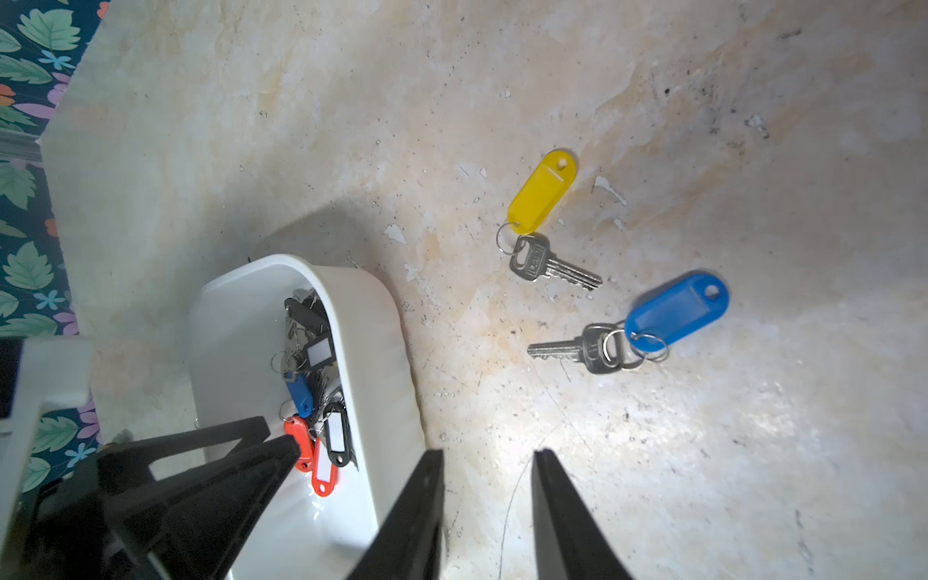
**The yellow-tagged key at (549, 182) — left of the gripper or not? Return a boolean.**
false

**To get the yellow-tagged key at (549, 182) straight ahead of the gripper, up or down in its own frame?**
up

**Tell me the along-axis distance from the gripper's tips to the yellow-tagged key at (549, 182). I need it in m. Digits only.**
0.121

